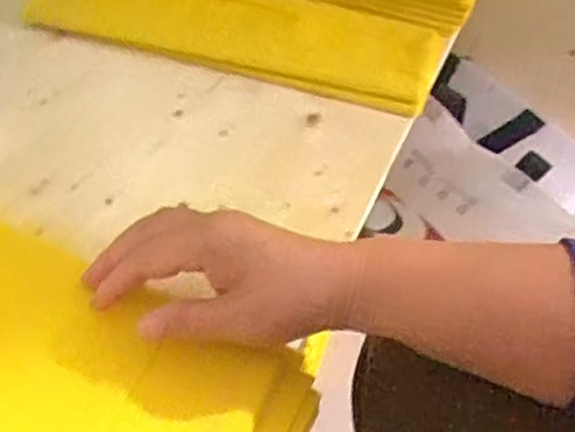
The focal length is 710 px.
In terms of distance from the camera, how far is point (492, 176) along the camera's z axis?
0.85m

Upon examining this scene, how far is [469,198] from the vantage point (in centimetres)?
88.6

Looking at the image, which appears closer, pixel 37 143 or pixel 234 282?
pixel 234 282

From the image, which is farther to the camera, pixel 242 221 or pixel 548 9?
pixel 548 9

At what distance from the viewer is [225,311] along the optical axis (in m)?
0.35

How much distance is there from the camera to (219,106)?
1.897ft

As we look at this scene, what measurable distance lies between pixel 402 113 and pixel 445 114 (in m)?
0.22

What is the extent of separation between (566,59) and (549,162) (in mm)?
140

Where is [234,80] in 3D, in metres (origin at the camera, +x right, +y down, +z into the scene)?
(-0.046, -0.118, 0.614)

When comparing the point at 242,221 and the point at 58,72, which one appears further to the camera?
the point at 58,72

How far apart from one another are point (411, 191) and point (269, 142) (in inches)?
16.12

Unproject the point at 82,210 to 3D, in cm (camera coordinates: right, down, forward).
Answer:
(-14.3, -0.4, 48.6)

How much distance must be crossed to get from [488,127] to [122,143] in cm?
54.6

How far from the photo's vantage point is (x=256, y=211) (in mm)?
516

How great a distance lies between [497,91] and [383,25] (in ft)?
0.76

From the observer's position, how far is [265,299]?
1.145 ft

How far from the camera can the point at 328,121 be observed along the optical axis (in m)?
0.58

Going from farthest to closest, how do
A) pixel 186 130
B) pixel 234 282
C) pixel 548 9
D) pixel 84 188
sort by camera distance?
pixel 548 9 → pixel 186 130 → pixel 84 188 → pixel 234 282

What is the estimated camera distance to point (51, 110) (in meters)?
0.57

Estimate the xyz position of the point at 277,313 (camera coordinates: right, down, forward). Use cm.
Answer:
(-0.5, 4.9, 35.1)

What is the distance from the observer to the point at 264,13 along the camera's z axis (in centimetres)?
67.6

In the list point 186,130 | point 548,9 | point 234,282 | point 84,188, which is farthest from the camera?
point 548,9
